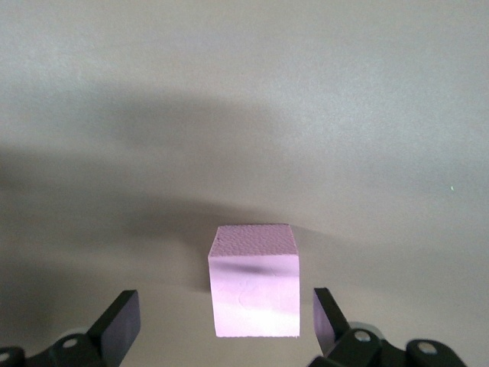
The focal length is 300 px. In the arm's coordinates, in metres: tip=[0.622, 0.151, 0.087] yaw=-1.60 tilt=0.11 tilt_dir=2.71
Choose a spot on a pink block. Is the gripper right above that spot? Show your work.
Pink block: pixel (254, 259)
Where the gripper would land: (231, 265)
Error right in the picture ≈ 0.015 m
Error up in the picture ≈ 0.003 m
Picture right, in the arm's axes = (cos(yaw), sin(yaw)) = (cos(-1.60), sin(-1.60)) = (-0.029, -1.000)
Picture up, in the arm's axes = (-sin(yaw), cos(yaw)) = (1.000, -0.029)
Move = error right × picture right + error up × picture up = 0.015 × (-0.029, -1.000) + 0.003 × (1.000, -0.029) = (0.003, -0.015) m
New position = tip + move = (0.622, 0.151) + (0.003, -0.015) = (0.625, 0.136) m
Length of the move = √(0.003² + (-0.015)²) = 0.015 m
Lined up (within 0.02 m)? 0.015 < 0.02, so yes
